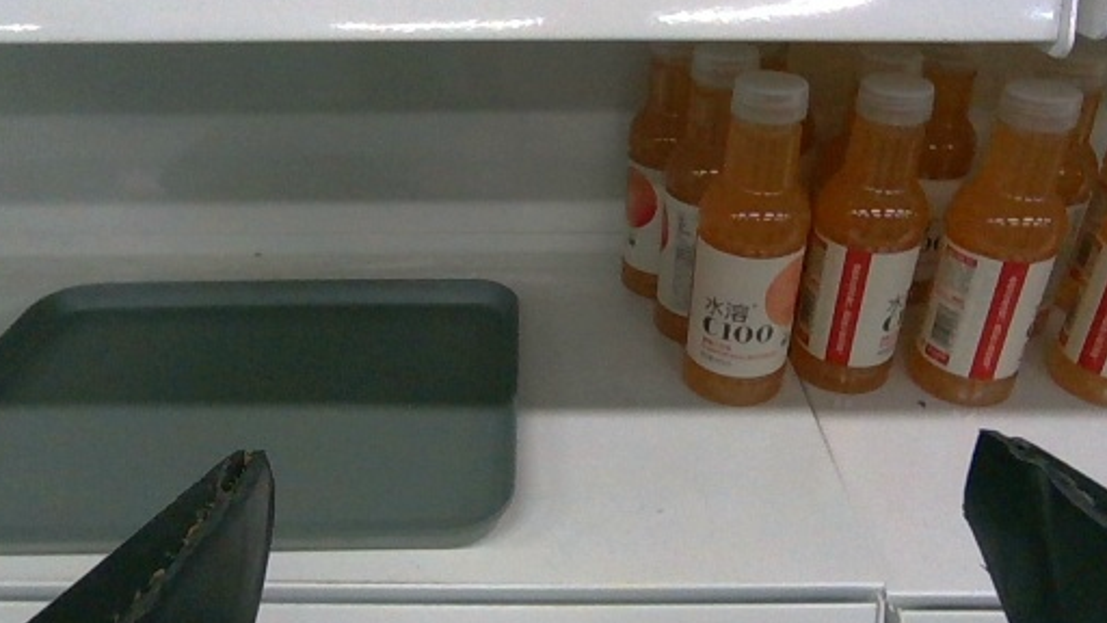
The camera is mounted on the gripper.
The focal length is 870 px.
Along the camera's viewing axis, the bottles at pixel (870,252) is 19.4 in out.
The segment joining the shelf at pixel (664,489) and the bottles at pixel (870,252) has a length of 7.0 in.
The estimate for the length of the bottles at pixel (870,252) is 7.8 in.
